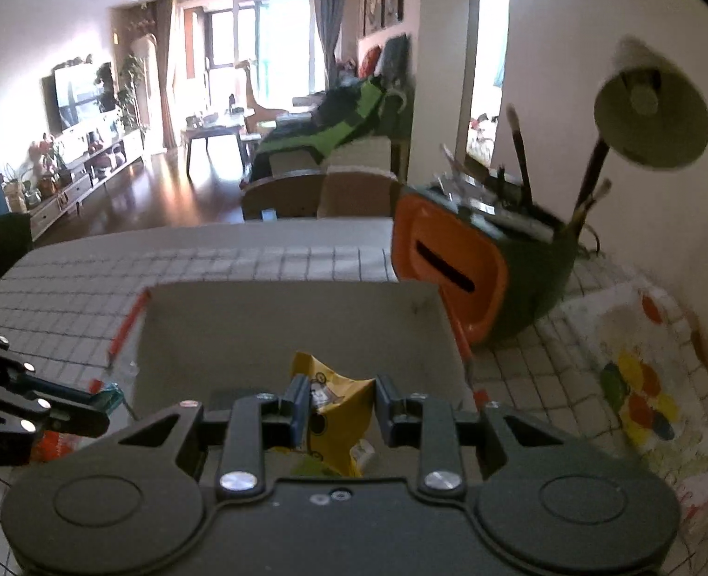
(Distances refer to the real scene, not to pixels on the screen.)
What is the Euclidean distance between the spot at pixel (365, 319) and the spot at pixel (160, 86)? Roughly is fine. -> Around 4.94 m
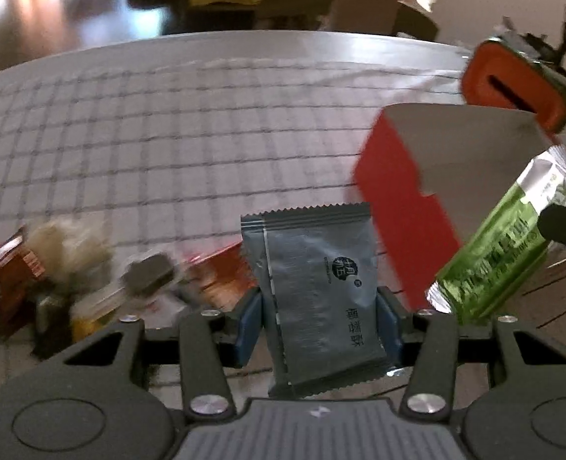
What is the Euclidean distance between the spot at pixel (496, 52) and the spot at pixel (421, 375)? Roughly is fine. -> Around 0.59 m
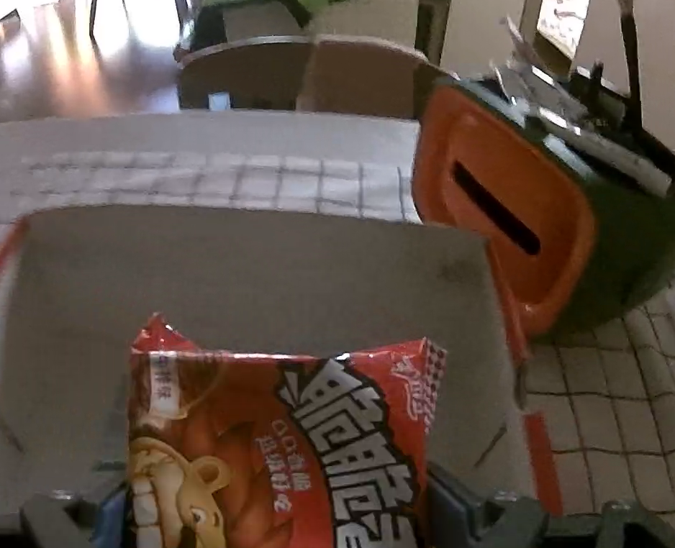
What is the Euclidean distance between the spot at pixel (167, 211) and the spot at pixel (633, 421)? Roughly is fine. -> Around 0.34 m
